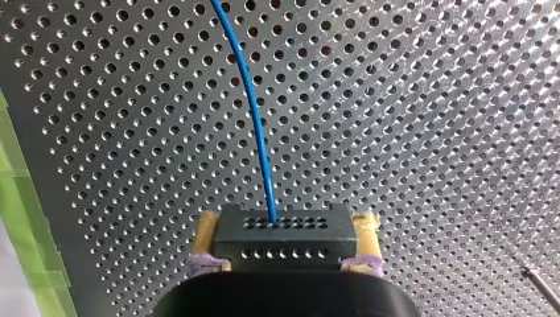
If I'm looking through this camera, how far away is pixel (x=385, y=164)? approximately 16.2 in
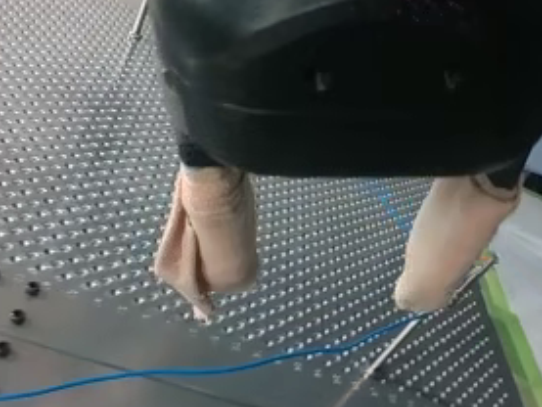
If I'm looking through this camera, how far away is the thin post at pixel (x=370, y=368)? approximately 21.9 in
